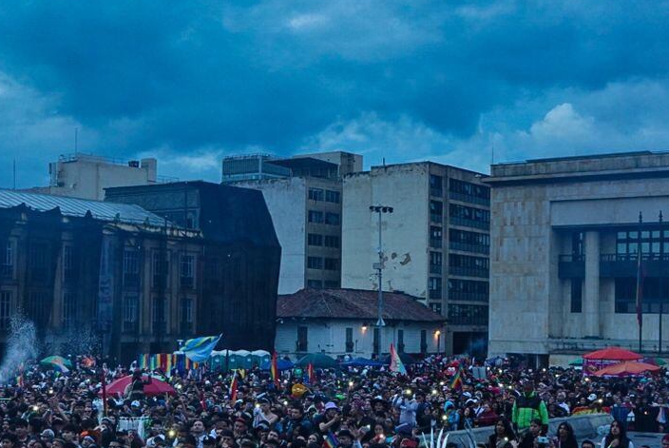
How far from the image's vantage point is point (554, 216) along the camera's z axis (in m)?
75.1

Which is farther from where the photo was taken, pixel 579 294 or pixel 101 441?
pixel 579 294

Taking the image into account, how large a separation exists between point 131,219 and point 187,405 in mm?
45808

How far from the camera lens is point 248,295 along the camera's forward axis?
7433 cm

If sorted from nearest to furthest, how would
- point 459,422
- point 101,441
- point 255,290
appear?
1. point 101,441
2. point 459,422
3. point 255,290

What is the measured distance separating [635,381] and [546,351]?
29.5 meters

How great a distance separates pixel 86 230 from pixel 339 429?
45949 millimetres

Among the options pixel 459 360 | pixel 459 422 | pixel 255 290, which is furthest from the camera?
pixel 255 290

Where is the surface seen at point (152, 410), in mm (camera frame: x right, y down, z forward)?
(-4040, 4140, 24001)

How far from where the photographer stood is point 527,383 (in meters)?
38.1

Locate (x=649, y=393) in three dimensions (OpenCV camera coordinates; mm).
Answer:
(10590, 5769, 38324)

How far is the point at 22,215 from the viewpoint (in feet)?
201

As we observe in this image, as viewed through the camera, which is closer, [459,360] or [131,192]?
[459,360]

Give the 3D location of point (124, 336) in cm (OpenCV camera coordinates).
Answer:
(-1280, 682, 6574)

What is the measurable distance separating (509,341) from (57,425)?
5860 cm

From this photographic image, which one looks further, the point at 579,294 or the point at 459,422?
the point at 579,294

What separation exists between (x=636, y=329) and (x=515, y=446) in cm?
5476

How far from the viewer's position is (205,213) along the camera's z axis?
7476cm

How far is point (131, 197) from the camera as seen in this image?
7862 centimetres

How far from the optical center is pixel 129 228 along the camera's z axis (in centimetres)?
6694

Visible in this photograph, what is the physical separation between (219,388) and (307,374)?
477 inches

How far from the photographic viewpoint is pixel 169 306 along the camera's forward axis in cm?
6872

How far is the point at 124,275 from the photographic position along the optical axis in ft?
217
